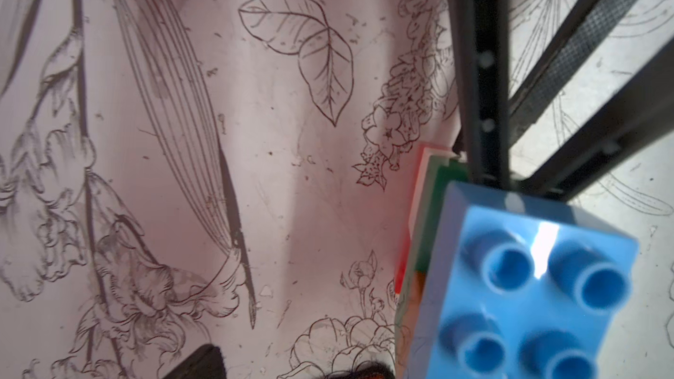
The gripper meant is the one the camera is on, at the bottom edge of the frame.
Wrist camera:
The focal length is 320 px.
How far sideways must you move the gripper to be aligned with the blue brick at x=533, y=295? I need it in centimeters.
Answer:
3.0 to the right
